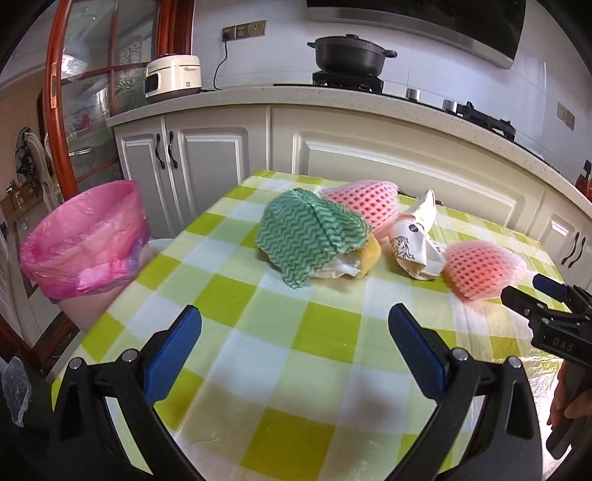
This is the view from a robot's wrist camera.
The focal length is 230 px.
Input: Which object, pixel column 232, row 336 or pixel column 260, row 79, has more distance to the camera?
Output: Pixel column 260, row 79
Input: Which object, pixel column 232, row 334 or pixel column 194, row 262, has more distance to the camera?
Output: Pixel column 194, row 262
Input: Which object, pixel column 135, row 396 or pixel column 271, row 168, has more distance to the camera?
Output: Pixel column 271, row 168
